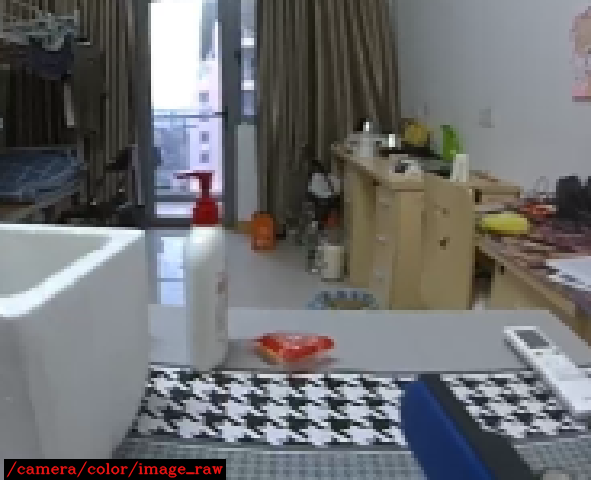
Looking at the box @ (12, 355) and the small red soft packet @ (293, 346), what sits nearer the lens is the box.
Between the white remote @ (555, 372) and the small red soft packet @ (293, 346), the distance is 28 centimetres.
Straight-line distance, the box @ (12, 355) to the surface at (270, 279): 279 centimetres.
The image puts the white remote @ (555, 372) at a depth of 46 centimetres.
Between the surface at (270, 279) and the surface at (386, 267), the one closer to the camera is the surface at (386, 267).
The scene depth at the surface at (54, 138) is 370 centimetres.
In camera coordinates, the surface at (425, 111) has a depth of 317 centimetres.
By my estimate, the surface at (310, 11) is 367 centimetres from the camera.
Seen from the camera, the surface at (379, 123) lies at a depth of 384 centimetres.
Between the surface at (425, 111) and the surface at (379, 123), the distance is 71 centimetres.
